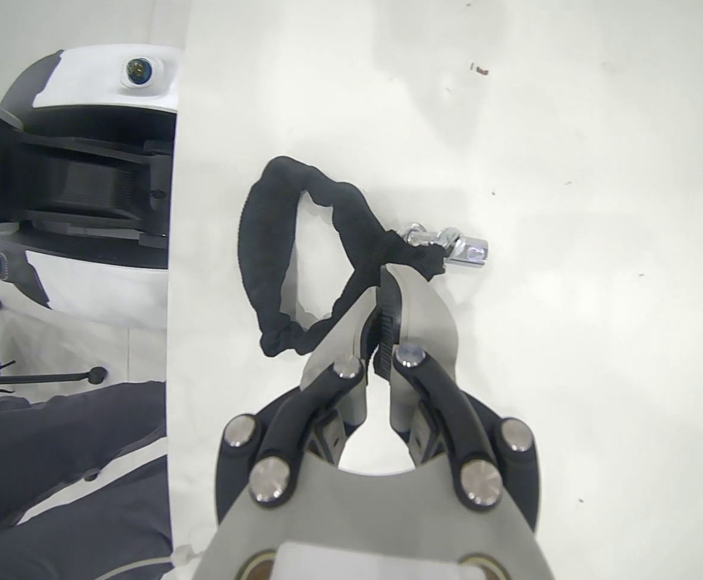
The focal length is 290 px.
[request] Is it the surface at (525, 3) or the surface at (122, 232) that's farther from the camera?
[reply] The surface at (122, 232).
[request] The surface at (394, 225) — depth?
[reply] 18.3 centimeters.
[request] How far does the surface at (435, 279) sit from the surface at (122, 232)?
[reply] 74.8 centimeters.
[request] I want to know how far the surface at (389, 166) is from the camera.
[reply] 17.8 centimeters.
